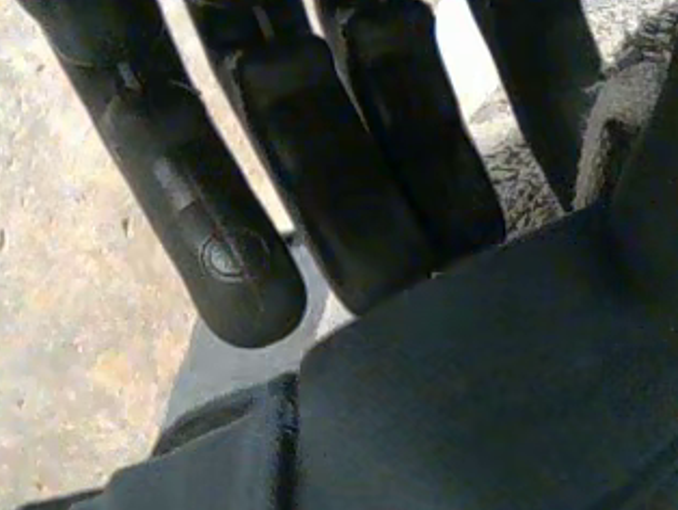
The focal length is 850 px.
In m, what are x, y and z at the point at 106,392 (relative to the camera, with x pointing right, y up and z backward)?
(-0.136, -0.083, -0.526)

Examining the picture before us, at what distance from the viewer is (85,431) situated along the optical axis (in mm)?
522

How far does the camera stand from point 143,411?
1.749 feet

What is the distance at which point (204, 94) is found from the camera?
55.1 centimetres

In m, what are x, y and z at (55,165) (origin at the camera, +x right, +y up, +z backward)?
(-0.159, 0.050, -0.520)

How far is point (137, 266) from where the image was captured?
53.4cm

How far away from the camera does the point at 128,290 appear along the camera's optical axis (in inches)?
20.94

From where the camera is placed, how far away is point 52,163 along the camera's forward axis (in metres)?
0.519

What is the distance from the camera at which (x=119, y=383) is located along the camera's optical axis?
1.736 feet

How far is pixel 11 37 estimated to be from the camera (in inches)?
20.24

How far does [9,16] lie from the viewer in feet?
1.687
